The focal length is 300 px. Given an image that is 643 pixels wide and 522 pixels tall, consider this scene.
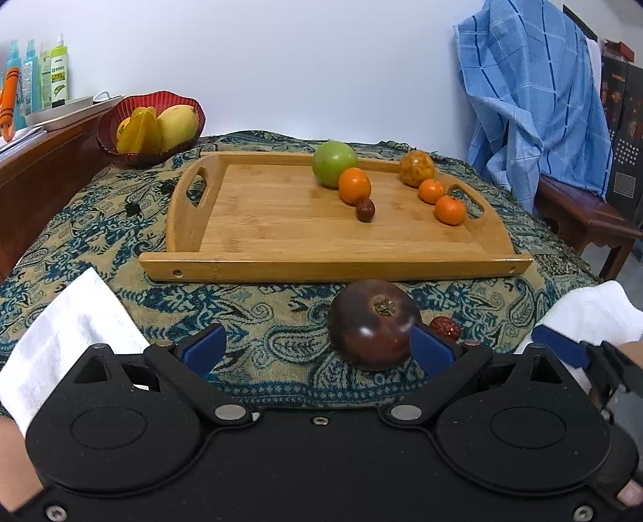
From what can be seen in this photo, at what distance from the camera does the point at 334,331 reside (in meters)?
0.19

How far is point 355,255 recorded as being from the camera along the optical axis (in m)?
0.24

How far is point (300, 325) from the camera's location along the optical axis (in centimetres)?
21.7

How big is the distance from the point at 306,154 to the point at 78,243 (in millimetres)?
336

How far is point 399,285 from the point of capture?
0.26m

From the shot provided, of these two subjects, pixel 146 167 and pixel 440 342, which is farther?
pixel 146 167

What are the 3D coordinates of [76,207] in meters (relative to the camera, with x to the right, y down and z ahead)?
(-0.355, -0.066, 0.328)

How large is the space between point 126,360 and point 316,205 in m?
0.28

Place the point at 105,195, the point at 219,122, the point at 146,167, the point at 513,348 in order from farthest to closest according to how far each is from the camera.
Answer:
1. the point at 219,122
2. the point at 146,167
3. the point at 105,195
4. the point at 513,348

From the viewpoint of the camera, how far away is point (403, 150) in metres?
0.69

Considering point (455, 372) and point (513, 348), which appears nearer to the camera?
point (455, 372)

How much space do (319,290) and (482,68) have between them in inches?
32.57

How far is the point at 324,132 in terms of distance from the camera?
2.470 feet

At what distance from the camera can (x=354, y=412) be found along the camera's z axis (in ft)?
0.20

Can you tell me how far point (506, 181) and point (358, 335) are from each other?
704mm

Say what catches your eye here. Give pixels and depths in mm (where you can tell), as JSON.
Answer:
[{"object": "green fruit", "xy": [335, 162], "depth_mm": 352}, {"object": "red date", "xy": [445, 327]}, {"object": "mottled fruit", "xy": [417, 168], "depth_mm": 399}, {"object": "wooden tray", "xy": [322, 268], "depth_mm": 236}, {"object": "small dark fruit", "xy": [365, 209], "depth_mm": 315}, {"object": "red bowl", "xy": [121, 113], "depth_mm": 469}]

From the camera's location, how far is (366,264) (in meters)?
0.24

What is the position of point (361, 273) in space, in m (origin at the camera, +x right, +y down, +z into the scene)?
(0.034, 0.017, 0.247)
